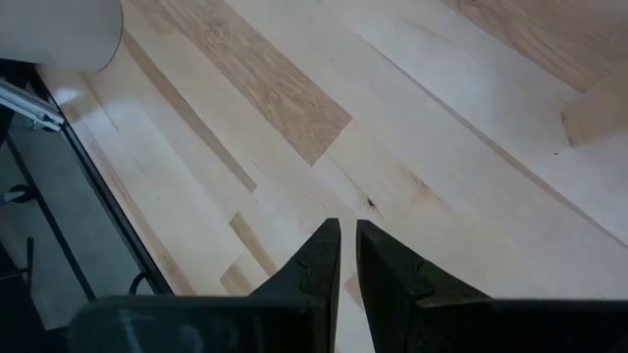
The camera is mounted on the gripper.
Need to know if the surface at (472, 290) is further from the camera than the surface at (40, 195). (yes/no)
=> no
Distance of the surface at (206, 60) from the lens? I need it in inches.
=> The surface at (206, 60) sits about 11.1 in away.
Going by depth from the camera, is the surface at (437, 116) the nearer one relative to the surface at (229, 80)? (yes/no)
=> yes
